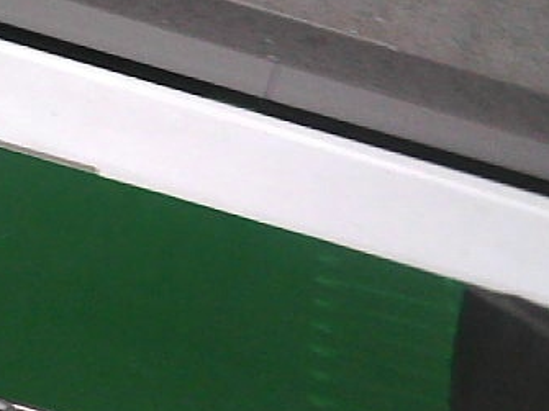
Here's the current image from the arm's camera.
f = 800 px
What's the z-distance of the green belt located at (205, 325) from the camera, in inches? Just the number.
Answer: 16.4
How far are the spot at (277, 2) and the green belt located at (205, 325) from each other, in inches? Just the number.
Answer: 10.7
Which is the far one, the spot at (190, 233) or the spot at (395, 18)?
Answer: spot at (395, 18)
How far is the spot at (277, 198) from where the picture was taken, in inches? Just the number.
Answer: 23.1
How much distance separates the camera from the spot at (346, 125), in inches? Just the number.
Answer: 25.6
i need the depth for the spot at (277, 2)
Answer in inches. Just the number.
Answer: 23.0
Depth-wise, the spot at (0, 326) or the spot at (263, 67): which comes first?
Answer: spot at (0, 326)
